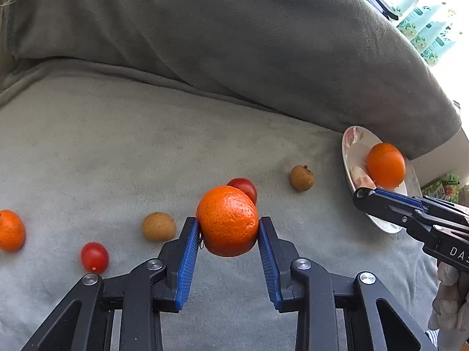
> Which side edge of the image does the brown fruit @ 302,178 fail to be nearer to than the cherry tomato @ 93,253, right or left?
Left.
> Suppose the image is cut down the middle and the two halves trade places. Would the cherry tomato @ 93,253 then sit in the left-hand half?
No.
